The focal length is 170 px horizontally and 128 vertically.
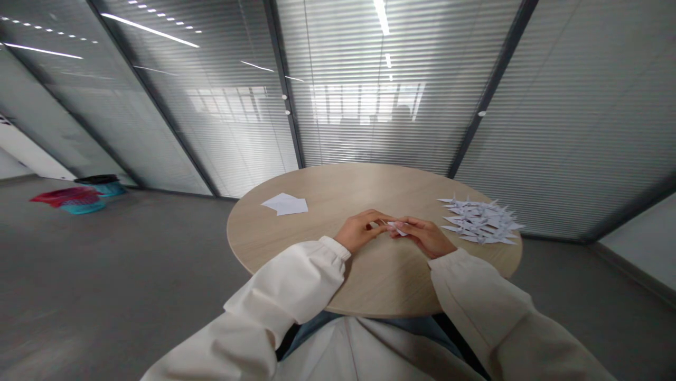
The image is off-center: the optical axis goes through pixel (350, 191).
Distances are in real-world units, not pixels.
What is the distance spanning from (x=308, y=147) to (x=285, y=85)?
0.488m

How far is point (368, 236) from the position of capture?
30.5 cm

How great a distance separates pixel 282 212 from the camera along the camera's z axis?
0.490 meters

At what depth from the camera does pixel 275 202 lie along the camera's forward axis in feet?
1.747

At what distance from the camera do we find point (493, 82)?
2.655 ft

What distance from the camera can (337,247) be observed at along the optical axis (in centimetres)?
28.7

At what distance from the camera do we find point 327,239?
0.306m

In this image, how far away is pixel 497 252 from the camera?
36.0 cm

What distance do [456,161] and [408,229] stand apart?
41.00 inches

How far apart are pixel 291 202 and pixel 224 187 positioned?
2.004 meters

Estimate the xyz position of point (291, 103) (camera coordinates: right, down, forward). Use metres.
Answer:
(-0.371, -0.740, 1.066)

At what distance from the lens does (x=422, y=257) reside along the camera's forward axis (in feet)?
1.114

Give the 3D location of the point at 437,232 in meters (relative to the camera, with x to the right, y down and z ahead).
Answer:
(0.155, 0.096, 0.299)

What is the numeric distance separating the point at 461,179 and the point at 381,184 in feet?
2.483

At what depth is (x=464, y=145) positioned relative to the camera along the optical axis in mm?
1029

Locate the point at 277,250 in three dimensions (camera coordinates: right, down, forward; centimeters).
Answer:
(-15.8, 16.9, 36.5)
